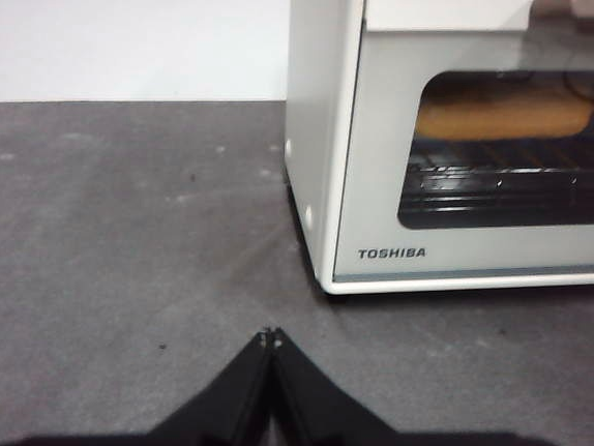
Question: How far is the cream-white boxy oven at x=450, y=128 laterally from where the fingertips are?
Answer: It comes to 89 mm to the right.

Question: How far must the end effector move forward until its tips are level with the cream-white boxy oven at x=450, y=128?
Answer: Something like 138 mm.

